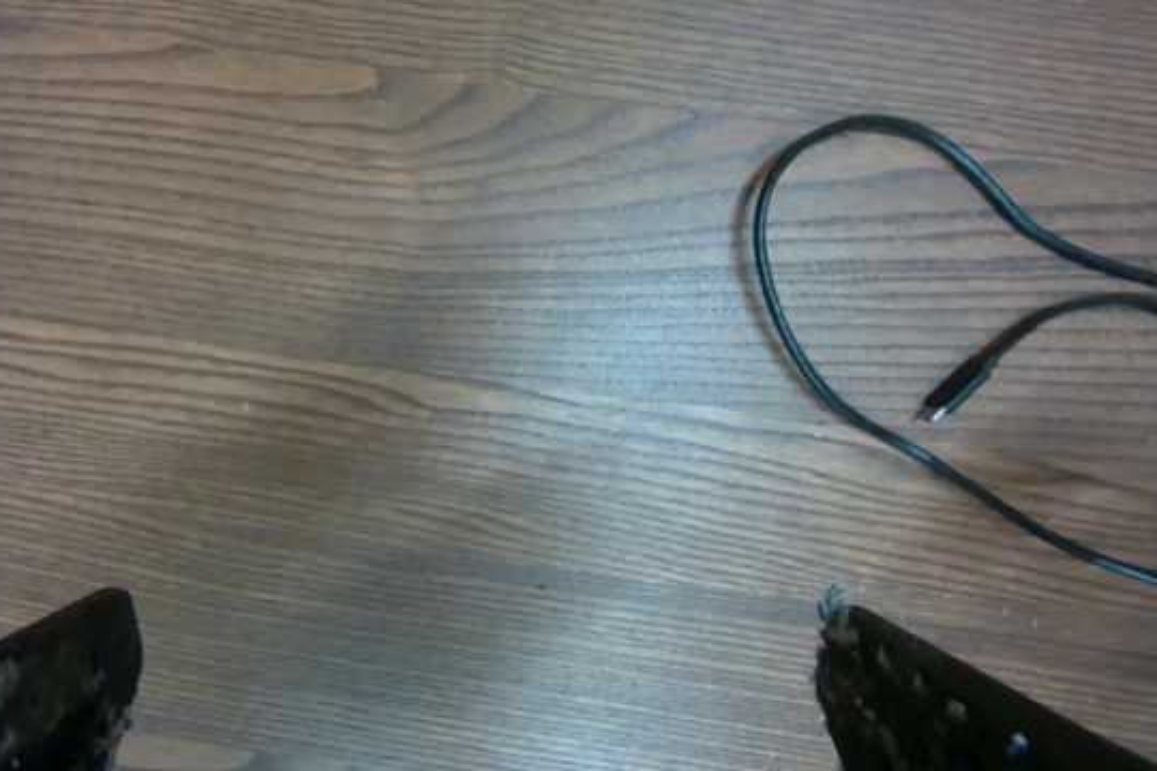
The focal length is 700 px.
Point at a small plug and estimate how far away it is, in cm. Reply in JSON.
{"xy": [971, 373], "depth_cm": 27.9}
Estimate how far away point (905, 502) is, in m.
0.280
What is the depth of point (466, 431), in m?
0.283
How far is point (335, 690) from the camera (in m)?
0.282
